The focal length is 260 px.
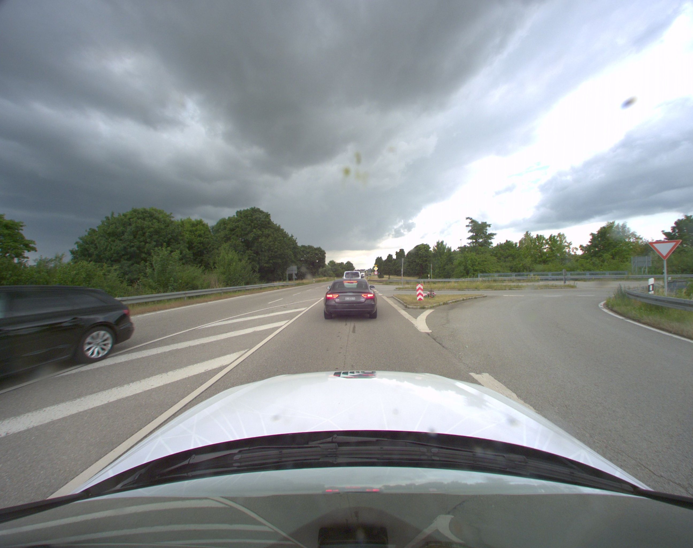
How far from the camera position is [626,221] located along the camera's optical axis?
44.1 metres

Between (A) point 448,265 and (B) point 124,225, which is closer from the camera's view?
(B) point 124,225

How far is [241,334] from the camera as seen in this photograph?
6.77 meters

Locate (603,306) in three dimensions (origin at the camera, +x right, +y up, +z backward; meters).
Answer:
(11.36, -1.53, -11.68)

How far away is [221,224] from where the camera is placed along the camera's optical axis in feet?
138

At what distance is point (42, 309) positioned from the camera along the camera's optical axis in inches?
170

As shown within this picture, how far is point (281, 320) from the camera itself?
29.2ft

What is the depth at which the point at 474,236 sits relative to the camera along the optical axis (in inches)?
1574

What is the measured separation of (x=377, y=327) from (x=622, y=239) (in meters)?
51.4

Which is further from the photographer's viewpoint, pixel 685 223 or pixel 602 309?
pixel 685 223

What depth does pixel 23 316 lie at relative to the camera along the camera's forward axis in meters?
3.60

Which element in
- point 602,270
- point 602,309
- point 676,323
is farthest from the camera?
point 602,270

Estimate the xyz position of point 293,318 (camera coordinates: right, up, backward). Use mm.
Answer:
(-2044, -1608, -9217)

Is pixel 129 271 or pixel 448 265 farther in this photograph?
pixel 448 265

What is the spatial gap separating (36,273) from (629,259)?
189 ft

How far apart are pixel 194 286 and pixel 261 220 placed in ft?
70.9

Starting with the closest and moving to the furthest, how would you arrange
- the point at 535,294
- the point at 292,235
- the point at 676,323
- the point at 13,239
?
the point at 676,323 → the point at 535,294 → the point at 13,239 → the point at 292,235

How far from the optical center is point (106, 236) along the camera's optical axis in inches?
1043

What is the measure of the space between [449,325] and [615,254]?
5121 cm

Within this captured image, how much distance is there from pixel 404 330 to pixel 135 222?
33.5 meters

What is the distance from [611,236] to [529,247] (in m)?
11.9

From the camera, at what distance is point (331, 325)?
7.83 m

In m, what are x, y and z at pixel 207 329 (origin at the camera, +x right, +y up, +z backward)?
(-4.17, -1.64, -7.50)
